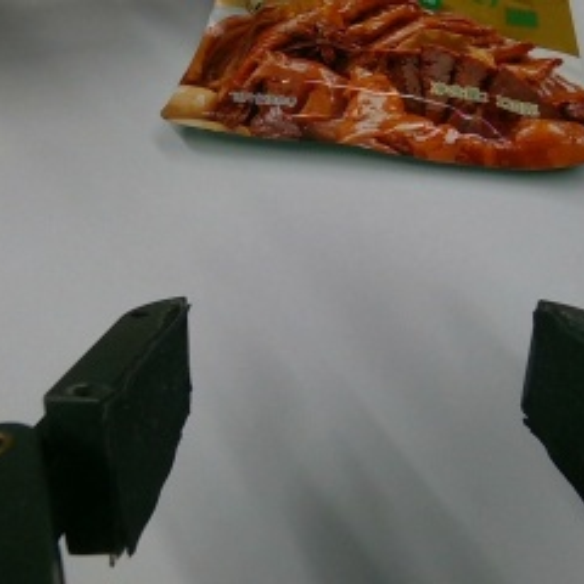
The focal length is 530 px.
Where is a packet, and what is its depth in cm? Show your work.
Pixel: (429, 79)
Opposite edges: (181, 85), (582, 85)
Size in pixels = 582 - 181 = 401 px
Actual size ≈ 16.1 cm
Depth = focal length × actual size / size in pixels = 530 × 16.1 / 401 = 21.3 cm
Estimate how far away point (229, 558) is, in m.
0.130
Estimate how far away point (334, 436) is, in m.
0.145
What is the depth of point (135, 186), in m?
0.199
